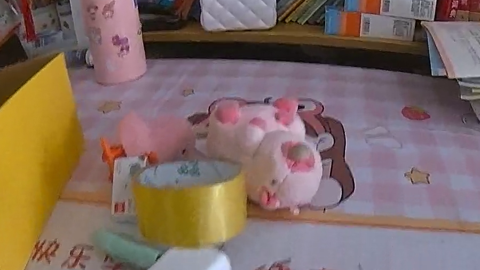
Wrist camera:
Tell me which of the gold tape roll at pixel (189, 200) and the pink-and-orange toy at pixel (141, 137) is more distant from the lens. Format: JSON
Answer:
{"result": "pink-and-orange toy"}
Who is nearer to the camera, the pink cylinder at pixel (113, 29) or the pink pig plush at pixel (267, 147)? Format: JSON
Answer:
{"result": "pink pig plush"}
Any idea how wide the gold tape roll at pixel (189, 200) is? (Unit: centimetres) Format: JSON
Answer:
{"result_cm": 8.3}
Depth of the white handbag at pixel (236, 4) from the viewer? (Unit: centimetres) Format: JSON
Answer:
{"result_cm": 58.5}
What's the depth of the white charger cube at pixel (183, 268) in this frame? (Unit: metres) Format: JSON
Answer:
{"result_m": 0.252}
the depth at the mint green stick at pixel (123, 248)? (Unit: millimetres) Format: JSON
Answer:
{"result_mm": 271}
